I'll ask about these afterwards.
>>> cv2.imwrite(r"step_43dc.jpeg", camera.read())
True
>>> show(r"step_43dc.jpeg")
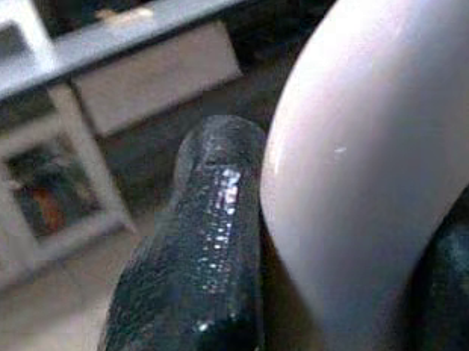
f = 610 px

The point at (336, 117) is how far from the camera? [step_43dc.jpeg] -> 2.4 in
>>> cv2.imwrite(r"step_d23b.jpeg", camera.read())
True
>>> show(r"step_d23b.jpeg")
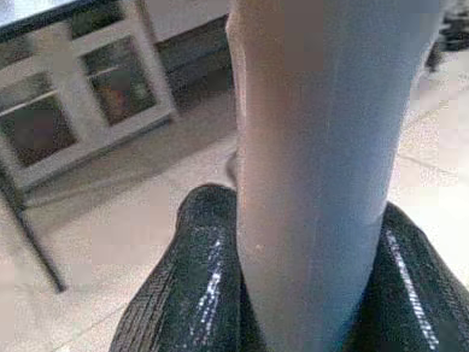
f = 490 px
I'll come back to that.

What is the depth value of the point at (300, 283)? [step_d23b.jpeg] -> 2.5 in
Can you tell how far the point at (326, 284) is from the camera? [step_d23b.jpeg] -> 2.5 in
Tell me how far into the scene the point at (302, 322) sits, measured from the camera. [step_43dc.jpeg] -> 2.8 in
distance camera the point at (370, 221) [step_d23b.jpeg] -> 2.4 in
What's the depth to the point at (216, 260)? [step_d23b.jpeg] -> 2.5 in
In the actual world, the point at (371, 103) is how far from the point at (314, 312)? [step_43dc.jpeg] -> 1.0 in
